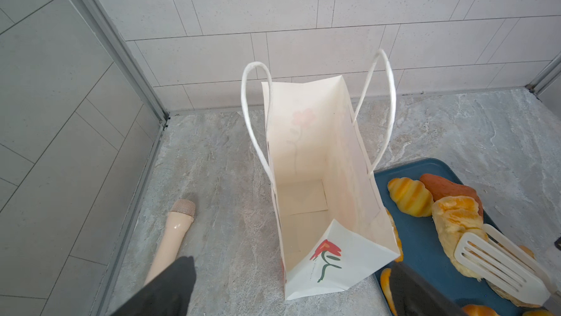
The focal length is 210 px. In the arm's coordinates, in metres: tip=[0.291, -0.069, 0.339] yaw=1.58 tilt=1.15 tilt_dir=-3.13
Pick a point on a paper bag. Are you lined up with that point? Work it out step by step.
Paper bag: at (305, 140)
Where the gripper would land if lowered vertically: (292, 315)
Offset right in the picture ≈ 0.025 m
Offset up in the picture ≈ 0.221 m
Picture right, in the arm's axes = (cos(yaw), sin(yaw)) = (cos(1.58), sin(1.58)) = (-0.009, 1.000)
Picture up, in the arm's axes = (-sin(yaw), cos(yaw)) = (-1.000, -0.009)
Move = offset right × picture right + offset up × picture up = 0.025 × (-0.009, 1.000) + 0.221 × (-1.000, -0.009) = (-0.221, 0.023) m
New position = tip + move = (0.291, -0.069) + (-0.221, 0.023) = (0.070, -0.046) m
Distance to move = √((-0.221)² + 0.023²) = 0.222 m
Lined up (within 0.02 m)? 0.222 ≥ 0.02, so no
